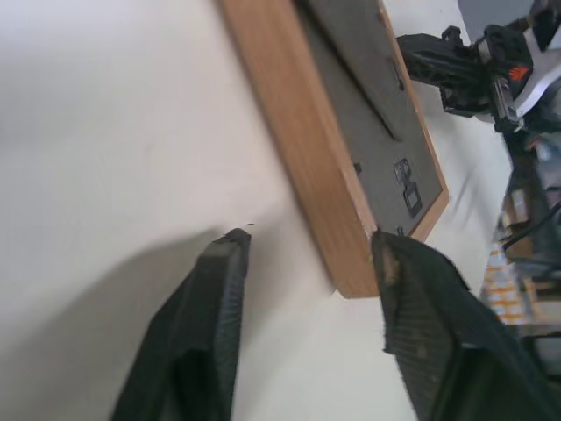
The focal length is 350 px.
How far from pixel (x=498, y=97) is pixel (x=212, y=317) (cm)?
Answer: About 24.7cm
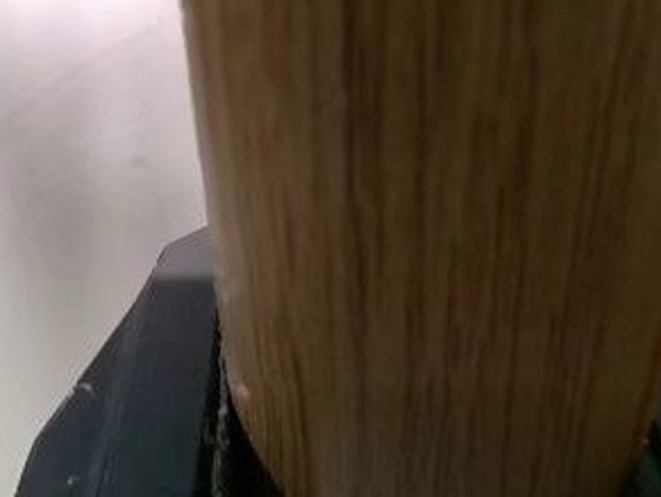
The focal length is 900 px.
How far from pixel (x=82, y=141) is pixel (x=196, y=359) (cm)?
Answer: About 18.8cm
